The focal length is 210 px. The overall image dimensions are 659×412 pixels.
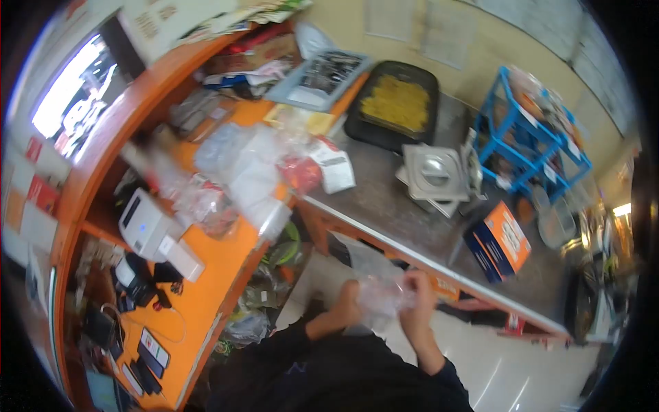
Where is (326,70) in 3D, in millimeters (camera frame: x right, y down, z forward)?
(6, -570, 775)

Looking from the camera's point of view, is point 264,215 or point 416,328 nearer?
point 416,328

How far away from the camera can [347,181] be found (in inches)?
23.11

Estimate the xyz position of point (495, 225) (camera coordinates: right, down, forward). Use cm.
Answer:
(42.8, 5.4, 40.3)

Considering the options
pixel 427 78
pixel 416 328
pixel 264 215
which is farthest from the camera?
pixel 427 78

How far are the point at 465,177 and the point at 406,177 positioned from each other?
0.669 feet

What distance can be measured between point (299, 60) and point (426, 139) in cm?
74.6

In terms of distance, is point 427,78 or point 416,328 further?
point 427,78

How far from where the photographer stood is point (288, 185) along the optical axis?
61.2 centimetres

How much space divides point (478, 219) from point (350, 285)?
0.491 metres

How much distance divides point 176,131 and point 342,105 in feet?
2.478

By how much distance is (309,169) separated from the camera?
23.07 inches

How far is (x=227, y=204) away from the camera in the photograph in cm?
55.9

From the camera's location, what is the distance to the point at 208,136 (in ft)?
2.497

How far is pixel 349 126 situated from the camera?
0.719m

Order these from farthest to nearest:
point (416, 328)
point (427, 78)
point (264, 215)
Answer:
point (427, 78) → point (264, 215) → point (416, 328)

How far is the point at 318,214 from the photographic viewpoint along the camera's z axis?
0.775m

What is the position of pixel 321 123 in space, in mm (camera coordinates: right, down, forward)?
(-12, -278, 699)

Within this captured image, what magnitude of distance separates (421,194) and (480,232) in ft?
0.675

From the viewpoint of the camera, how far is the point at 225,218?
0.570 metres

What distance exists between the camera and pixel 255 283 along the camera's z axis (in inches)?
38.69

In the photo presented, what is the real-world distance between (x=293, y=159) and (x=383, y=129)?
35.1 cm
